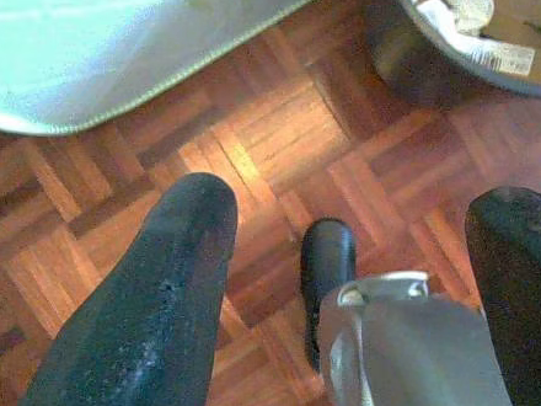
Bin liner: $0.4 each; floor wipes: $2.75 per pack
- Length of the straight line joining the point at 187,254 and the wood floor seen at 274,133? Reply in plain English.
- The point at 187,254 and the wood floor seen at 274,133 sit about 57.9 cm from each other.
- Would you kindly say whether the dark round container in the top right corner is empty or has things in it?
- It has some things in it.
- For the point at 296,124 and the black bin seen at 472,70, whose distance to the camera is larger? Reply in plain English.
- Between the point at 296,124 and the black bin seen at 472,70, the greater distance from the camera belongs to the point at 296,124.
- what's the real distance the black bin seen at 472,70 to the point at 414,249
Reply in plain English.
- The direct distance between the black bin seen at 472,70 and the point at 414,249 works out to 36.1 cm.
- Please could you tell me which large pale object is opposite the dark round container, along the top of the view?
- A pale, greenish-white object with a rounded edge is to the left of the dark container.
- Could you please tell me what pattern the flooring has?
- A parquet pattern
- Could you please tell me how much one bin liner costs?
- $0.4
